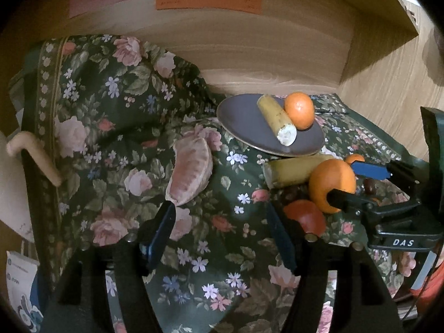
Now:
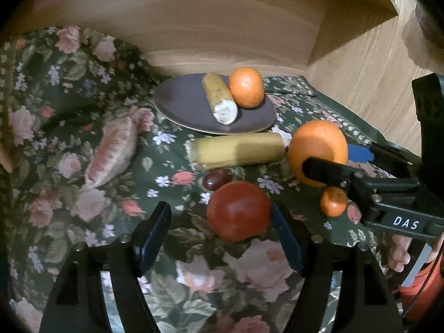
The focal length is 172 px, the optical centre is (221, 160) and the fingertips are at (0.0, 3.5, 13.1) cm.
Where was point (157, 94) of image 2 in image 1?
[223, 114]
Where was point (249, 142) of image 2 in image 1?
[314, 164]
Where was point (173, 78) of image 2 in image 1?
[229, 98]
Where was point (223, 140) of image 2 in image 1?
[295, 162]
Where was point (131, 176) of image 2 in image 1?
[213, 194]
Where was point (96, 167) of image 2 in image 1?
[178, 186]
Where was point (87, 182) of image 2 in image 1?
[170, 201]
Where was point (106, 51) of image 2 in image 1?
[165, 67]
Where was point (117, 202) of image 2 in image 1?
[207, 219]
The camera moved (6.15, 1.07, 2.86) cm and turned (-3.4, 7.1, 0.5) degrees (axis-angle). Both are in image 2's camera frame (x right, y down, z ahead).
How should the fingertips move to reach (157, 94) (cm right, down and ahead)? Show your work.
In image 1: (223, 114)
Lens distortion: too large to triangulate
Estimated depth ≈ 23.6 cm
Right of the camera ≈ -9.7 cm
Down from the camera ≈ -10.1 cm
Offset = (right, down, depth) − fingertips = (-9.7, -10.1, 23.6) − (0.0, 3.5, 13.1) = (-9.7, -13.6, 10.5) cm
Is that point where the fingertips would close? no
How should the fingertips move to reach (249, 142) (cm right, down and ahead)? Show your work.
In image 1: (314, 164)
Lens distortion: too large to triangulate
Estimated depth ≈ 17.7 cm
Right of the camera = (x − centre x) × depth / focal length = (249 − 221) × 17.7 / 172 = 2.9 cm
Down from the camera = (y − centre y) × depth / focal length = (142 − 160) × 17.7 / 172 = -1.9 cm
Offset = (right, down, depth) − fingertips = (2.9, -1.9, 17.7) − (0.0, 3.5, 13.1) = (2.9, -5.4, 4.6) cm
Is that point where the fingertips would close? no
